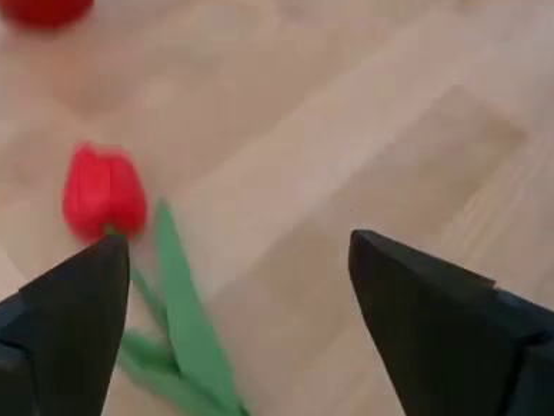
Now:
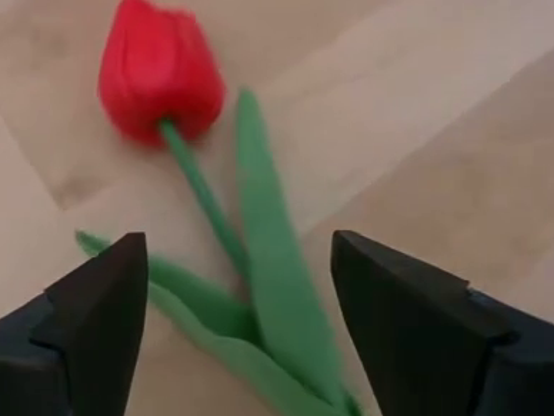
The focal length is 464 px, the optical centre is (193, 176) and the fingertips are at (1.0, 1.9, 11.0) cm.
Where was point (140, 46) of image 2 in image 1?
[88, 180]
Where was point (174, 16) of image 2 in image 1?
[110, 159]
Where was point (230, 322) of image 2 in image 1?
[156, 361]
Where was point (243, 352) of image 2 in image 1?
[165, 380]
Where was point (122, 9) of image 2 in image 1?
[76, 155]
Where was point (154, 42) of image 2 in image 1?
[97, 177]
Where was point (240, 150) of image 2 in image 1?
[160, 242]
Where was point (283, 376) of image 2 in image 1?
[192, 394]
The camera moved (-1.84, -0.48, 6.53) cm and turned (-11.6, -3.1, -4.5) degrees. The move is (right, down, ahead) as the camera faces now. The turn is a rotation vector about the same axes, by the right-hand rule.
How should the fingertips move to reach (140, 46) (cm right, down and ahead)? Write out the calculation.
In image 1: (88, 180)
Lens distortion: small
Without the rotation = (88, 180) rotated by (11.6, 3.1, 4.5) degrees = (116, 78)
Parallax in y = 78 - 46 = 32 px
Pixels from centre = 78 - 176 = -98 px
Depth = (focal length * move down - pixels from centre * move ahead) / parallax = (464 * (-0.48) - (-98) * 6.53) / 32 = (-222.72 - (-639.94)) / 32 = 417.22 / 32 = 13.0 cm
Right of the camera = (x - centre x) * depth / focal length = (140 - 193) * 13.0 / 464 = -1.5 cm
Down from the camera = (y - centre y) * depth / focal length = (46 - 176) * 13.0 / 464 = -3.6 cm
Offset = (right, down, depth) - fingertips = (-1.5, -3.6, 13.0) - (1.0, 1.9, 11.0) = (-2.5, -5.5, 2.0) cm
Between the fingers? no
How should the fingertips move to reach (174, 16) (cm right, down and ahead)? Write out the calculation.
In image 1: (110, 159)
Lens distortion: small
Without the rotation = (110, 159) rotated by (11.6, 3.1, 4.5) degrees = (139, 58)
Parallax in y = 58 - 16 = 42 px
Pixels from centre = 58 - 176 = -118 px
Depth = (focal length * move down - pixels from centre * move ahead) / parallax = (464 * (-0.48) - (-118) * 6.53) / 42 = (-222.72 - (-770.54)) / 42 = 547.82 / 42 = 13.0 cm
Right of the camera = (x - centre x) * depth / focal length = (174 - 193) * 13.0 / 464 = -0.5 cm
Down from the camera = (y - centre y) * depth / focal length = (16 - 176) * 13.0 / 464 = -4.5 cm
Offset = (right, down, depth) - fingertips = (-0.5, -4.5, 13.0) - (1.0, 1.9, 11.0) = (-1.5, -6.4, 2.0) cm
Between the fingers? no
